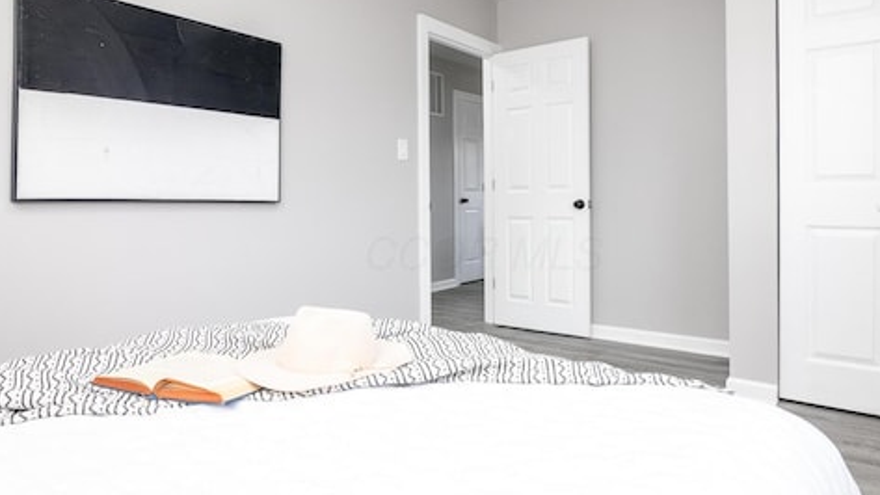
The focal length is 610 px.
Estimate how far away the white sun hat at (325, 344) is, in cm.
117.8
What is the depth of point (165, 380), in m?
1.043
